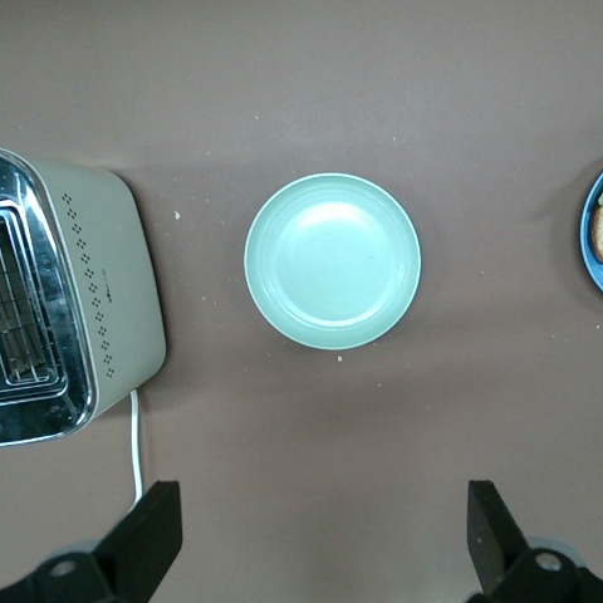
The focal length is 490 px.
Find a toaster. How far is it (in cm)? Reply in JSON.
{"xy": [49, 244], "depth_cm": 38.9}
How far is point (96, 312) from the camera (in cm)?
42.9
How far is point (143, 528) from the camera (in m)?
0.124
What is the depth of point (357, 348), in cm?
58.7
